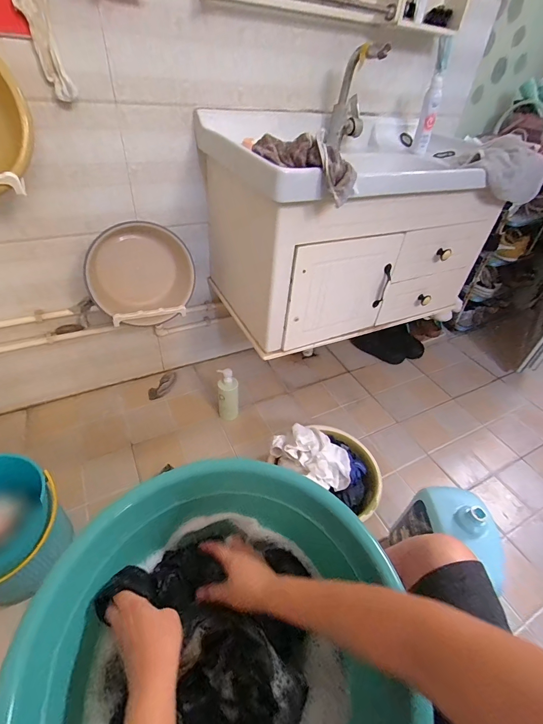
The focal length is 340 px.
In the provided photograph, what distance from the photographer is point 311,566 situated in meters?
0.543

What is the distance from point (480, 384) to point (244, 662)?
144.6 centimetres

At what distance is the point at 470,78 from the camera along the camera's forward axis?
1127mm

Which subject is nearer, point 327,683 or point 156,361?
point 327,683

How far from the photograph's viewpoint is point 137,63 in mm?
778

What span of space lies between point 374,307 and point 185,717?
3.100ft

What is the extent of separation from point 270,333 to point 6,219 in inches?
28.36

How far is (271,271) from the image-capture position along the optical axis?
0.788 meters

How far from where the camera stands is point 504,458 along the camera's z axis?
4.020ft

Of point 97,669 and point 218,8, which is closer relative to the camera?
point 97,669

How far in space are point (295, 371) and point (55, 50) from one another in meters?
1.188

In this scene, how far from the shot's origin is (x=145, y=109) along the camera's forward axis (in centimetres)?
84.4

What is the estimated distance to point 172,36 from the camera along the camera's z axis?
765mm

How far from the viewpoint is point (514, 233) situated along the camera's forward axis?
4.797 ft

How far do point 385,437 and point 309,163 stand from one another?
92.3 centimetres

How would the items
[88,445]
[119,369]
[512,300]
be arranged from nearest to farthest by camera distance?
[88,445] < [119,369] < [512,300]

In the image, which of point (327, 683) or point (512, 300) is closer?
point (327, 683)

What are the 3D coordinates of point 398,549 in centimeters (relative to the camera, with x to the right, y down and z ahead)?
(20.2, 29.9, 54.1)

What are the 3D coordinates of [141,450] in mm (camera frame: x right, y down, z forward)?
(-435, 296, 1141)

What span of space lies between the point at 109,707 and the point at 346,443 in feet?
2.590

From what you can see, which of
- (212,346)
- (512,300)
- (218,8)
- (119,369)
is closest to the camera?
(218,8)

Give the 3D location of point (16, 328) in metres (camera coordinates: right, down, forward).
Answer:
(-0.769, -0.102, 1.024)

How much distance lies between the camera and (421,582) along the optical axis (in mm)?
501
